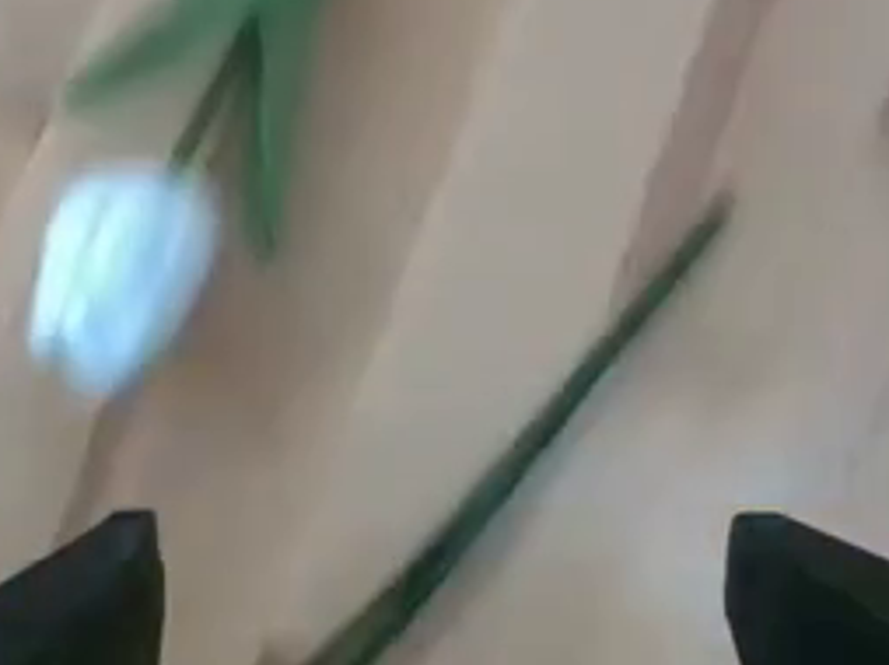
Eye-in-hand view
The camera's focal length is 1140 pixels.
how long is the white bud @ x=134, y=232 actually, not in the image
Measure in centimetres. Leave out the unit. 4.7
Can I get the width of the white bud @ x=134, y=232? Measure in centimetres. Leave out the unit. 3.2
Find the distance between the white bud @ x=134, y=232 and the camera. Measure in centimetres. Leave out the unit. 22.4
